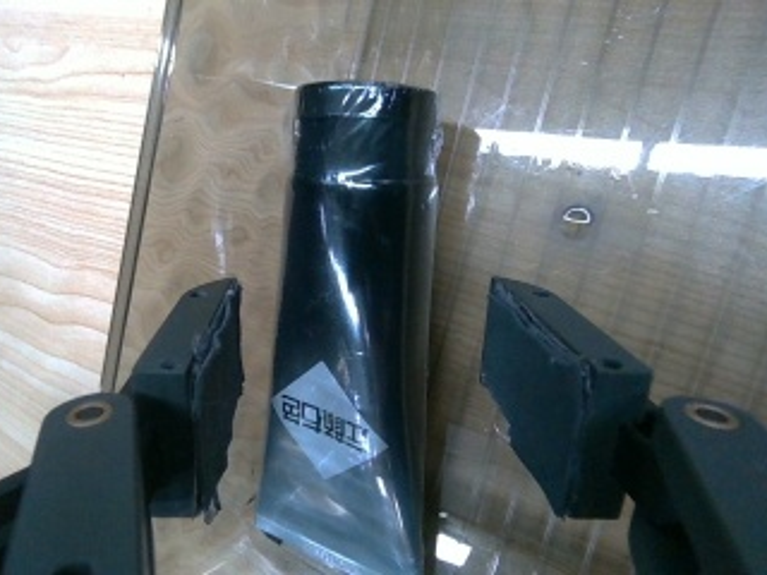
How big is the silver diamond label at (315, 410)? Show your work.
True size ~ 2.8 cm
Opposite edges: (293, 381), (356, 463)
Apparent size = sqrt((356 - 293)**2 + (463 - 381)**2) = 103 px
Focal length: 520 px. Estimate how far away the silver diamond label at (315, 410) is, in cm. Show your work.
Depth = focal length * true size / apparent size = 520 * 2.8 / 103 = 14.1 cm
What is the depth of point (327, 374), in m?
0.141
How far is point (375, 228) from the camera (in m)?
0.128
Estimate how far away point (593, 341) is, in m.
0.077
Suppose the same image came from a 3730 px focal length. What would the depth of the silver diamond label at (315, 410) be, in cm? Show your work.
Depth = focal length * true size / apparent size = 3730 * 2.8 / 103 = 101.4 cm
